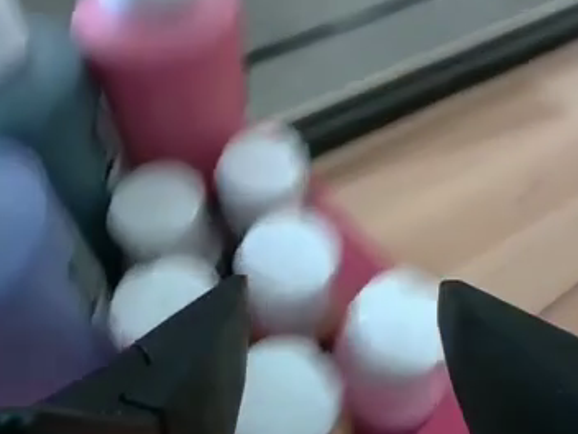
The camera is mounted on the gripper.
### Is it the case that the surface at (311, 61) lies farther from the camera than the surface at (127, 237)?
Yes

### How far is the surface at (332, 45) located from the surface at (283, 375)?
Around 174.8 centimetres.

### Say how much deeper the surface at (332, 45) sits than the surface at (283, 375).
Around 163.1 centimetres deeper.

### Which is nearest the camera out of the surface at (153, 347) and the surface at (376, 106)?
The surface at (153, 347) sits closer.

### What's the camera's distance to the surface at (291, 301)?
Roughly 14.0 centimetres.

